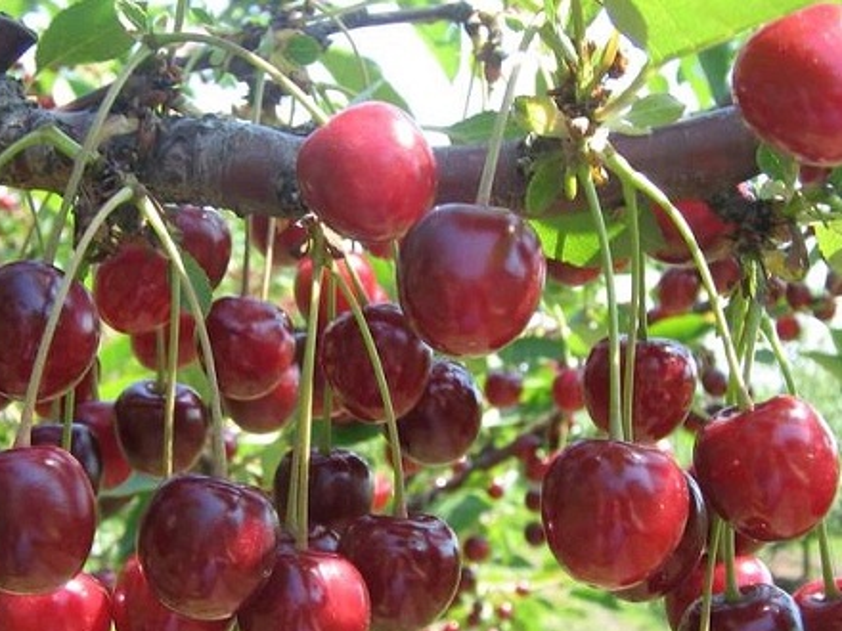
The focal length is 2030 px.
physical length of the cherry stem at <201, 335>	4.5 centimeters
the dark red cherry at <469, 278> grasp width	2.1 centimeters
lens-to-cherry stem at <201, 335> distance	31.0 centimeters
